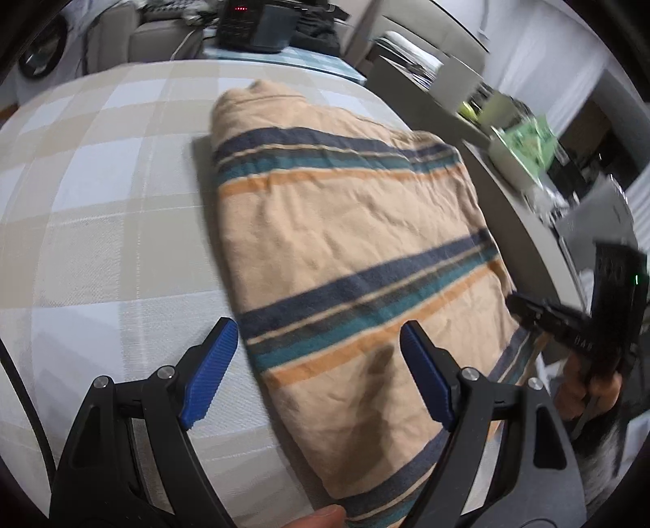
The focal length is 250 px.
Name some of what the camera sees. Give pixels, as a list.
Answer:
- worktop [101, 195]

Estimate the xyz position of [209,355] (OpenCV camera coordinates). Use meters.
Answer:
(-0.042, 0.038, 0.084)

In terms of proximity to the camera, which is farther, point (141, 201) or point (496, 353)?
point (496, 353)

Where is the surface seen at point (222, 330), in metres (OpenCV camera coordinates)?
(-0.043, 0.033, 0.103)

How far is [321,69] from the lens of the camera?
744 millimetres

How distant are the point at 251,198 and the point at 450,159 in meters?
0.26

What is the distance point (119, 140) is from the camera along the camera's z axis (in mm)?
164

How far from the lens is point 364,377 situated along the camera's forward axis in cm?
13.0

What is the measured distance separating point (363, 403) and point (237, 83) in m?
0.40

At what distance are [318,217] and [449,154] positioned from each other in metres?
0.23

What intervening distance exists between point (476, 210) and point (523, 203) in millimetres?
195

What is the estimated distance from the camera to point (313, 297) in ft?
0.46

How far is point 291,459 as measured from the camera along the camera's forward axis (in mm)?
108

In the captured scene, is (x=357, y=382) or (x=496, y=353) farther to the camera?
(x=496, y=353)

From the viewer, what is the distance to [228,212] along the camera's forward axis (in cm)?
14.6

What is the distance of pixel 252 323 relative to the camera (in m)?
0.13

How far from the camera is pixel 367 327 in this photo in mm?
144

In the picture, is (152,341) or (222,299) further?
(222,299)
